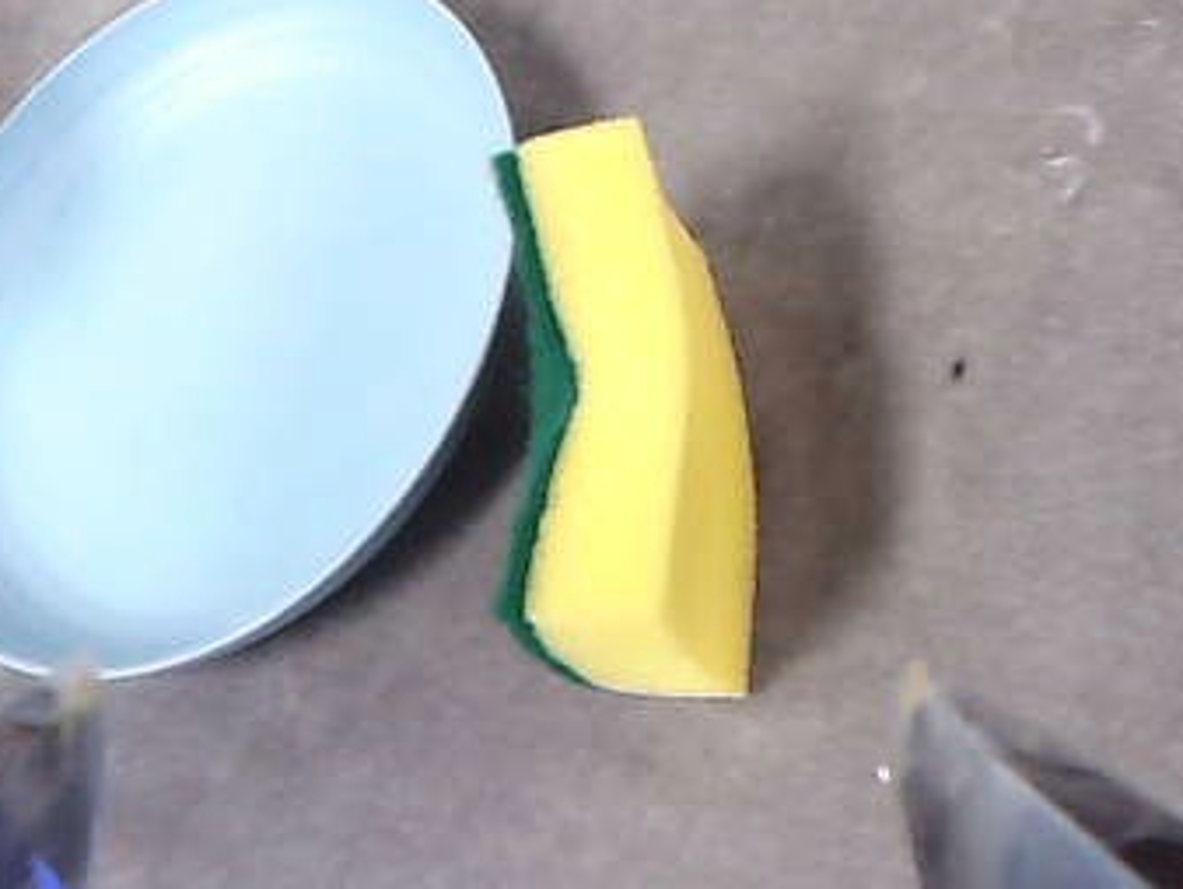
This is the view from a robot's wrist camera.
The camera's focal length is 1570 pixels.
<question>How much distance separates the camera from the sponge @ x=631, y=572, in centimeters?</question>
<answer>27.0 cm</answer>
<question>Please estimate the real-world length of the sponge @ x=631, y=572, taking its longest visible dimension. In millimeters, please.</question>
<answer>110 mm</answer>
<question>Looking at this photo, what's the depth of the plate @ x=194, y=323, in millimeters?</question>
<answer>428 mm</answer>
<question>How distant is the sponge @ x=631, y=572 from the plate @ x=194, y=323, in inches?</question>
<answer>7.8 in</answer>
